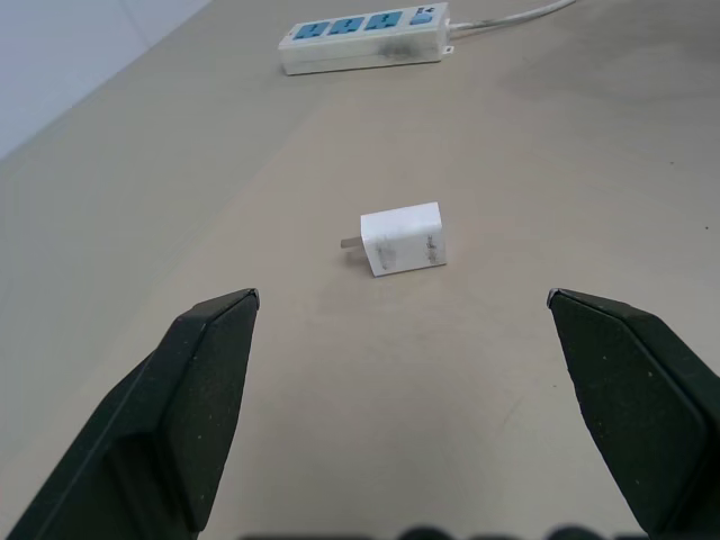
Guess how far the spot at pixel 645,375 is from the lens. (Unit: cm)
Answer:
approx. 6.9 cm
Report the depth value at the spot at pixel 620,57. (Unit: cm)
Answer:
approx. 33.4 cm
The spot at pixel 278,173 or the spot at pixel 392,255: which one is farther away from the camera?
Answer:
the spot at pixel 278,173
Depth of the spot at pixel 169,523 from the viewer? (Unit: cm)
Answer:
approx. 6.5 cm
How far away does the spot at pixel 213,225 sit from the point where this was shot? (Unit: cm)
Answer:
approx. 31.8 cm
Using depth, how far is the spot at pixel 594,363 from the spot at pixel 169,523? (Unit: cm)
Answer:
approx. 7.8 cm
